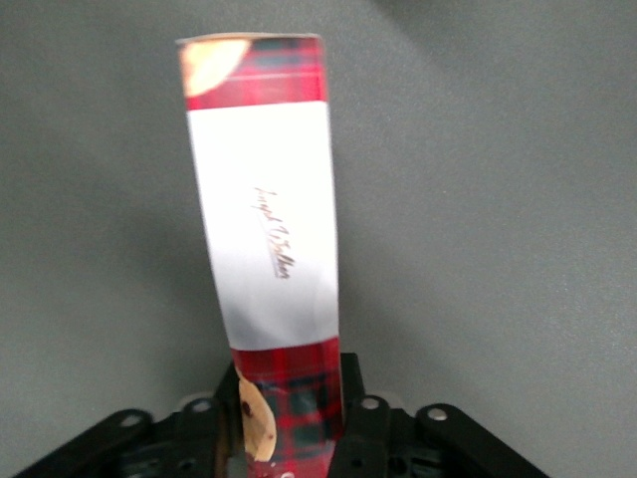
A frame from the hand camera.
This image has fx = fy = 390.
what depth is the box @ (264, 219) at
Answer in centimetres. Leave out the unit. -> 10.5
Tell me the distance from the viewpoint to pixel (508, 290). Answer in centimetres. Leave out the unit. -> 17.6
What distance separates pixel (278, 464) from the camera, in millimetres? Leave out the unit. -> 126
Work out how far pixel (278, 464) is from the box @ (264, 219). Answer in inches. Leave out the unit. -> 3.2
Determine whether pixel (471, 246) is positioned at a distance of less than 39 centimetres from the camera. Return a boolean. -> True
